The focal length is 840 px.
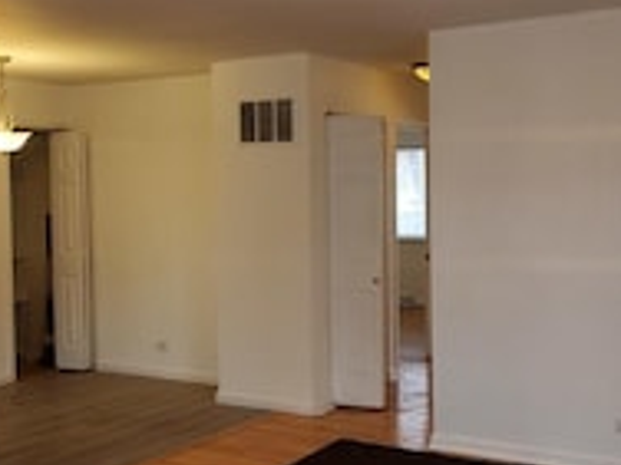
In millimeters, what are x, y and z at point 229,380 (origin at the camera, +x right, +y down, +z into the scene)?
(-545, 1056, 6041)

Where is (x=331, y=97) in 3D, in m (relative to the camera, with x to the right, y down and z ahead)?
(0.17, -0.93, 5.76)

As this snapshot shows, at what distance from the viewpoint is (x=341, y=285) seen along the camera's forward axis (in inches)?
228

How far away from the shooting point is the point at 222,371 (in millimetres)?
6056

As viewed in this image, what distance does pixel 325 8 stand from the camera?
4.16 m

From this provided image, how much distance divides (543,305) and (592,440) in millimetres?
753

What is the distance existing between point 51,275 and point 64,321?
1.68 ft

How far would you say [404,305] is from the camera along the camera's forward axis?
9.95 metres

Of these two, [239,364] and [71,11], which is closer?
[71,11]

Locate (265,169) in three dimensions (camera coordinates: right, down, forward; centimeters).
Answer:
(-28, -43, 576)

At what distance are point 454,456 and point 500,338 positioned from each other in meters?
0.72

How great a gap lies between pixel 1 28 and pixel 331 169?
2.24m

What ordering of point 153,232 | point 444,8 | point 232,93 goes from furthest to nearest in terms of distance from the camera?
point 153,232
point 232,93
point 444,8

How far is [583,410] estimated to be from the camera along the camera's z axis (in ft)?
14.3

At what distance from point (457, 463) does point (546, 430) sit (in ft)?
1.70

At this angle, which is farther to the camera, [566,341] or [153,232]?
[153,232]

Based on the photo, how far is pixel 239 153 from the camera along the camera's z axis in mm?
5864

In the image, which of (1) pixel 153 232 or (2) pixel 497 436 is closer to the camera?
(2) pixel 497 436

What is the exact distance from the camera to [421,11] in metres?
4.21

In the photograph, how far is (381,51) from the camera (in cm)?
551

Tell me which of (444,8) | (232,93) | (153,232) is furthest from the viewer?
(153,232)

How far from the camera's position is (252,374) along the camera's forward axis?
5.94 meters

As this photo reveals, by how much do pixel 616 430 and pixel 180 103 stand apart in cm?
410
